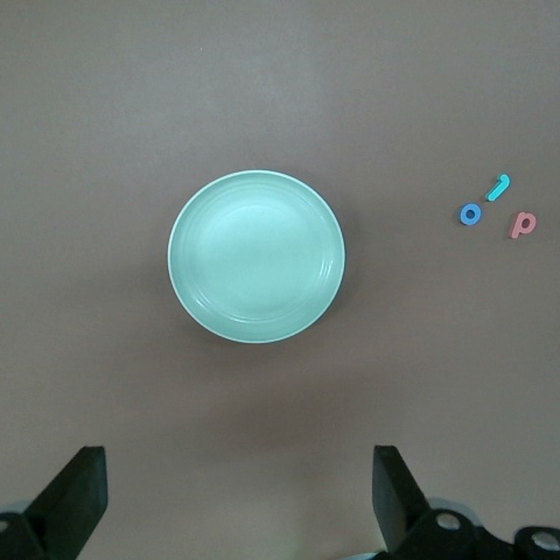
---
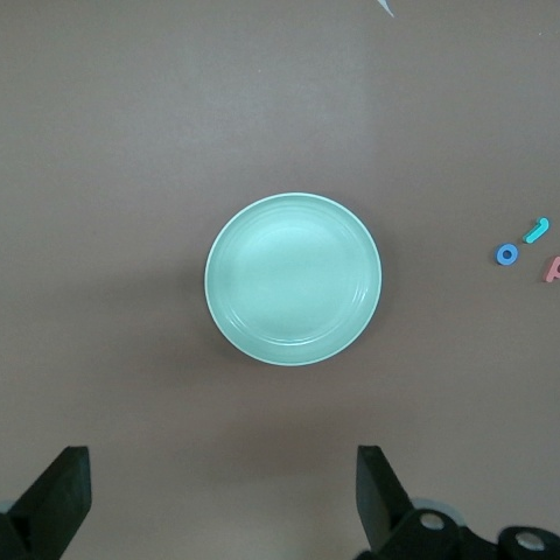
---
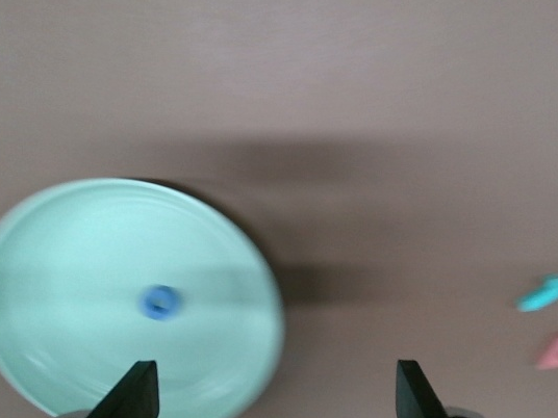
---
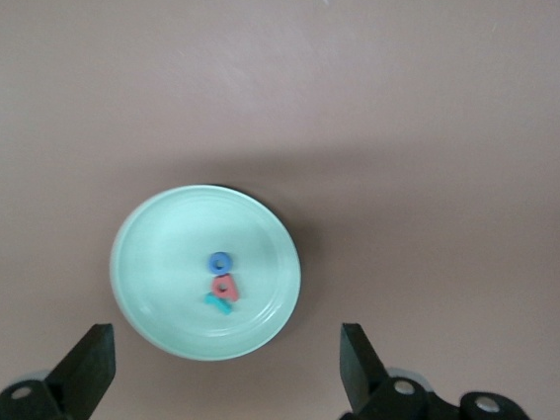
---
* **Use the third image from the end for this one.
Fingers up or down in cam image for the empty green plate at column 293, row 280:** up
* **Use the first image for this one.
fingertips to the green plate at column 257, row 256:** 37.5 cm
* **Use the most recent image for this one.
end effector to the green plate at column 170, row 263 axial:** 25.8 cm
